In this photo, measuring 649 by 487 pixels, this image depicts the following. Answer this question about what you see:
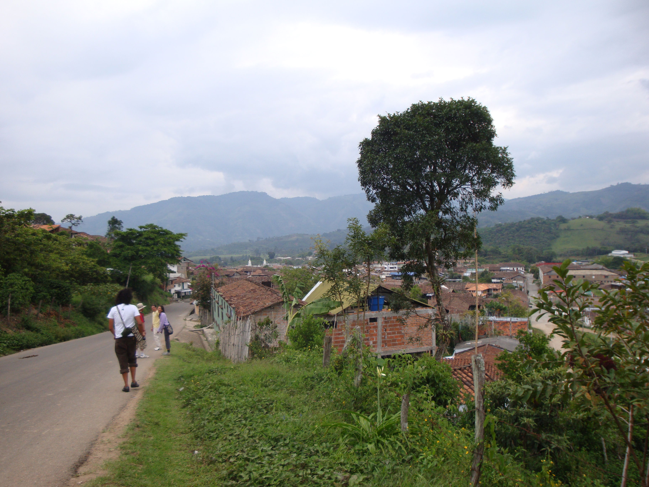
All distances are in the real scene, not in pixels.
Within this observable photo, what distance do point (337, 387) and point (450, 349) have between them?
74.5 feet

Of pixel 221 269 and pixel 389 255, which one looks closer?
pixel 389 255

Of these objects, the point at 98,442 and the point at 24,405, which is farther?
the point at 24,405

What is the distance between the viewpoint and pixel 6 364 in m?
10.0

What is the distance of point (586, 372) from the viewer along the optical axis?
3129 mm

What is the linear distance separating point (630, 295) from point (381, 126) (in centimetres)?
1104

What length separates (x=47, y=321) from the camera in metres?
18.2

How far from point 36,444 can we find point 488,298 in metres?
49.9

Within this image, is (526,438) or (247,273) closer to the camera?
(526,438)

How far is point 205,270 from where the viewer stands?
3769cm

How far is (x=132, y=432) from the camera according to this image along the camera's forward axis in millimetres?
4715

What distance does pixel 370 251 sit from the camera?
929cm

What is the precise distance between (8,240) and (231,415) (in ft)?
60.6

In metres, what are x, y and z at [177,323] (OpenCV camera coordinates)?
(-12.60, 6.88, 31.16)

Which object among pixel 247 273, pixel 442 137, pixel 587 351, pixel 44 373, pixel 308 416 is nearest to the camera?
pixel 587 351

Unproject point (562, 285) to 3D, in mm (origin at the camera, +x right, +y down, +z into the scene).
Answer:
(1952, 342, 2984)

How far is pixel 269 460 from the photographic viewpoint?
4059 millimetres

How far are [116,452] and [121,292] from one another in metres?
2.94

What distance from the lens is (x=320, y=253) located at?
941cm

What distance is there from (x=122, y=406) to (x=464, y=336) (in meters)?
32.9

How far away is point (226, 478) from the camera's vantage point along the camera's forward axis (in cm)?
389

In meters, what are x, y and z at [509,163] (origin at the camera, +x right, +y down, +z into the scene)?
(6.05, -2.62, 11.86)

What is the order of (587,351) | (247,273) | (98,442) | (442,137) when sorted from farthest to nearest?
(247,273) > (442,137) > (98,442) > (587,351)
